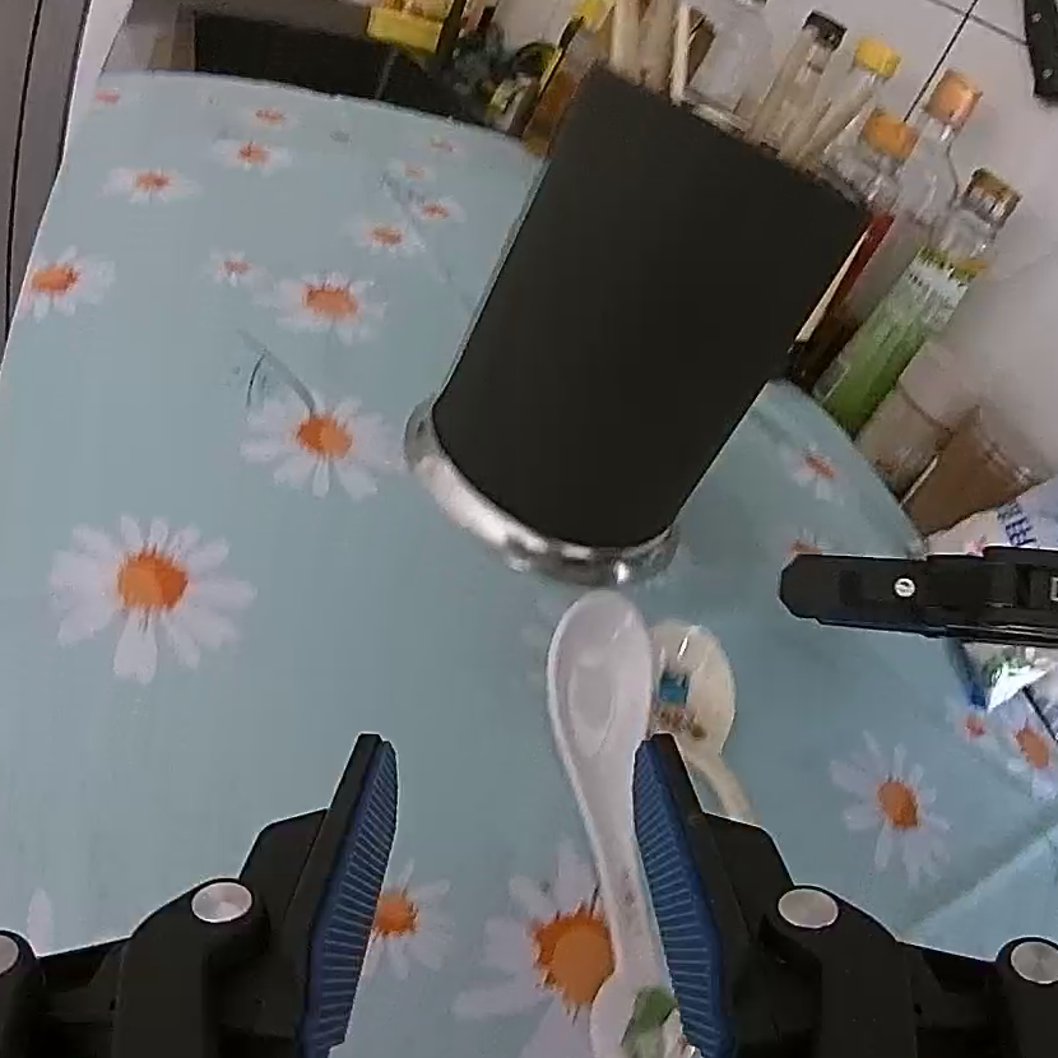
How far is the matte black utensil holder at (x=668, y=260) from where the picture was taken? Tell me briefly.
Approximately 21.3 cm.
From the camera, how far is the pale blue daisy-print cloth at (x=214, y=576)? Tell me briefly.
Close to 22.7 cm.
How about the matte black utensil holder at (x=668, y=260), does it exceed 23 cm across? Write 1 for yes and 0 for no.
0
